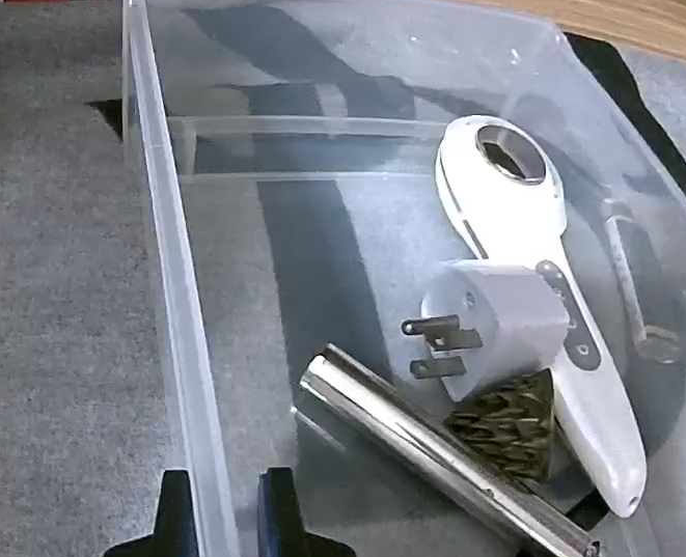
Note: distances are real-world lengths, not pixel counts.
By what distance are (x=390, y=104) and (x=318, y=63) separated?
0.035 meters

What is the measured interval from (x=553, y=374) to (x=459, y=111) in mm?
111

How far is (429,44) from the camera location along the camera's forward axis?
218 mm

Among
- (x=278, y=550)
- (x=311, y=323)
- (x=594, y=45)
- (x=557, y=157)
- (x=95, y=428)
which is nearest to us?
(x=278, y=550)

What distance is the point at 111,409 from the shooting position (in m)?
0.167

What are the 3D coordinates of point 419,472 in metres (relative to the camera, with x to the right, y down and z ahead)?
(0.022, 0.052, 0.168)

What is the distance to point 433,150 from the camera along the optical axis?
0.256 m

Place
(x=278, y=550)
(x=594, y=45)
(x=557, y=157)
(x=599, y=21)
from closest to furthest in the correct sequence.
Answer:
(x=278, y=550), (x=557, y=157), (x=594, y=45), (x=599, y=21)

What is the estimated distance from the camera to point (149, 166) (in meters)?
0.127

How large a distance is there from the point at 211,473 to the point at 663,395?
0.558 ft

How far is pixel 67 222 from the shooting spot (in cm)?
20.2

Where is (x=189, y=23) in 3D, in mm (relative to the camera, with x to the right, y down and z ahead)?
(-45, -81, 185)

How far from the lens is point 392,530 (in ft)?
0.545

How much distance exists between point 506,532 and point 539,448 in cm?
2.5

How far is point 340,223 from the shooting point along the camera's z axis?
0.764 ft

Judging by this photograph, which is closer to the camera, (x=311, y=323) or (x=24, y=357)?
(x=24, y=357)

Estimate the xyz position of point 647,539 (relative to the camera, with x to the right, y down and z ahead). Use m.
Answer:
(0.105, 0.083, 0.184)

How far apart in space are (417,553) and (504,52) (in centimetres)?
17.9

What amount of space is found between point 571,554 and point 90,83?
24.2cm

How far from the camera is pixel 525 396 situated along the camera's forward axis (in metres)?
0.176

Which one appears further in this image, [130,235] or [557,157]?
[557,157]

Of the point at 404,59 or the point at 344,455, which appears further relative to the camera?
the point at 404,59

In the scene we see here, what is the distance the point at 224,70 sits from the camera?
20.2 centimetres
